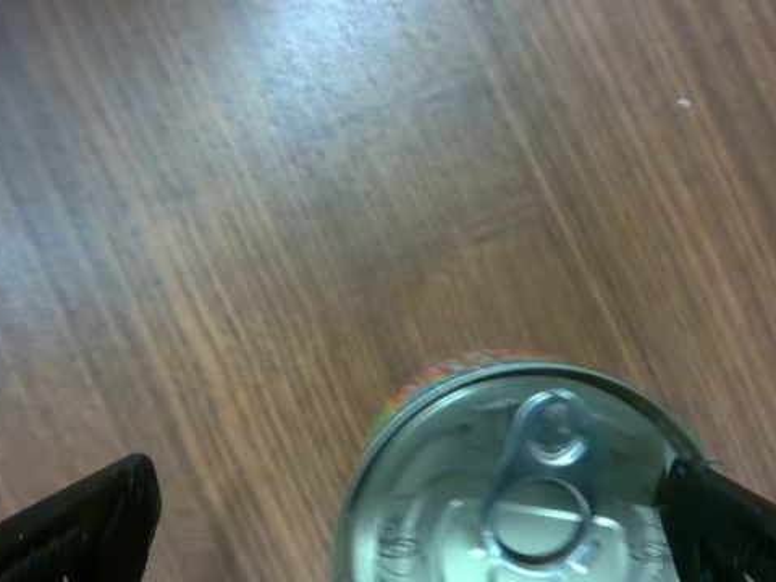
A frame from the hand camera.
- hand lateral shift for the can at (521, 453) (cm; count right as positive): 2.1
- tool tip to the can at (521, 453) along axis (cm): 0.7
